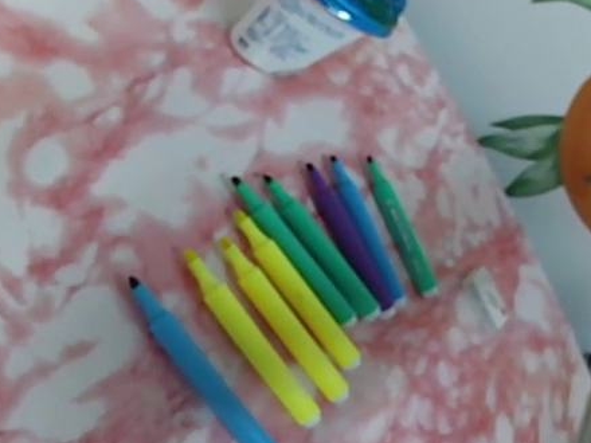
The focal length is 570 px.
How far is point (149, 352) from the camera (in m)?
0.28
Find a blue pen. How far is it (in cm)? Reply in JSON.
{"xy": [167, 328], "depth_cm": 27.5}
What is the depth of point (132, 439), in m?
0.25
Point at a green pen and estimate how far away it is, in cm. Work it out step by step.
Position in the image: (312, 235)
Edge pixels: (266, 175), (375, 317)
Size in the image = sqrt((375 - 266)^2 + (317 - 175)^2) = 179 px
Actual size ≈ 12.1 cm
Distance from the camera = focal length * actual size / size in the image = 570 * 12.1 / 179 = 38.5 cm
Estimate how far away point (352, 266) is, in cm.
40.3
